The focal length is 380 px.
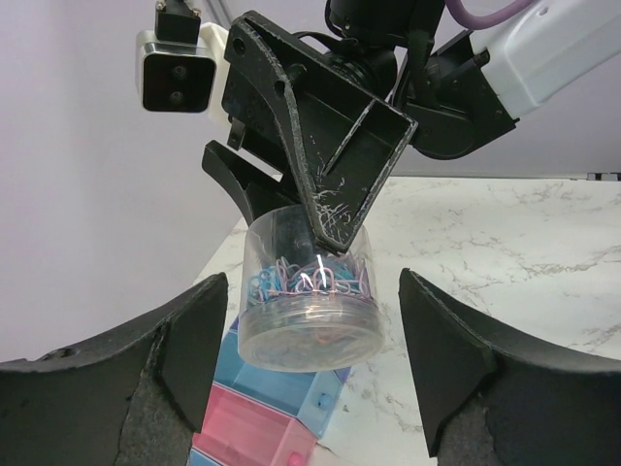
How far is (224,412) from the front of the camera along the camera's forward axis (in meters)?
0.54

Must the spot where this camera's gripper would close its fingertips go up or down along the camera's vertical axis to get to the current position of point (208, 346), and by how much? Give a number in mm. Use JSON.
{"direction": "down", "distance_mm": 18}

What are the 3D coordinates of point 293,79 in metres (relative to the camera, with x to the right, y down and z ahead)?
(-0.010, -0.072, 0.177)

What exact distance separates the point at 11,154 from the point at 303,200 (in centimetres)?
52.6

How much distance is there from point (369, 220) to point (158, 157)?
39.8 cm

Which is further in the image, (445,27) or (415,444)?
(445,27)

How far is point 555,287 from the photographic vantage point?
0.50 meters

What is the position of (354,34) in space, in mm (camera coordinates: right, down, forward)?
(24, -126, 239)

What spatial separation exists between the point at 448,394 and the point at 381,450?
408 mm

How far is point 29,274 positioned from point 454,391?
24.03 inches

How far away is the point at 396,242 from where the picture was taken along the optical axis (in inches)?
25.88

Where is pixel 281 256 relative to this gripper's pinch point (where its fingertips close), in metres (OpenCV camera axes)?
(-0.012, -0.010, 0.000)

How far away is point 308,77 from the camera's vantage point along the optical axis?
7.31 inches

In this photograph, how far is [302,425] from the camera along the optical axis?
1.424ft

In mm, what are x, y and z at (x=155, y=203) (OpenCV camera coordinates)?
(-287, -55, 678)

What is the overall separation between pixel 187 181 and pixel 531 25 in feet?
2.08

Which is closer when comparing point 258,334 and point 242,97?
point 258,334

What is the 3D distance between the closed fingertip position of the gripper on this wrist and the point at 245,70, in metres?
0.11

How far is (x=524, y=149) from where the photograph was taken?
0.69m

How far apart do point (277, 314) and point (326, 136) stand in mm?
86

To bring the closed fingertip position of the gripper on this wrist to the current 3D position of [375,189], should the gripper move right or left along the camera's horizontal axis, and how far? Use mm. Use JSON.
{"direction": "right", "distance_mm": 28}

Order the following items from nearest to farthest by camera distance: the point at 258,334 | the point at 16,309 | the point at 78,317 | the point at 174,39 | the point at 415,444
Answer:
1. the point at 258,334
2. the point at 174,39
3. the point at 415,444
4. the point at 16,309
5. the point at 78,317

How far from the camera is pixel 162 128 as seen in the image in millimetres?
674

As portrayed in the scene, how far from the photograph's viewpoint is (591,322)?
45.9 centimetres

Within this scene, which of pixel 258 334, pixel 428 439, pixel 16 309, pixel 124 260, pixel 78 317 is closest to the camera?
pixel 428 439

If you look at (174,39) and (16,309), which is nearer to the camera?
(174,39)

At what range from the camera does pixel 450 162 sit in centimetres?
77.0
